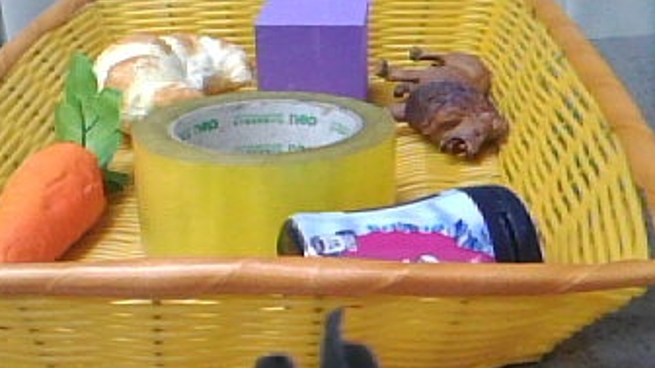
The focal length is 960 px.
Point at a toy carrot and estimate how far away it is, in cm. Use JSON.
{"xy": [51, 199], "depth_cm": 39.4}
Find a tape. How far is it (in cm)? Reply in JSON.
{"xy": [229, 164], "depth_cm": 35.3}
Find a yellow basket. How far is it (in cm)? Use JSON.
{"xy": [176, 339], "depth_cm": 27.4}
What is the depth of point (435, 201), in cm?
31.3
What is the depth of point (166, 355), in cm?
28.0
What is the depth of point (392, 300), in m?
0.263
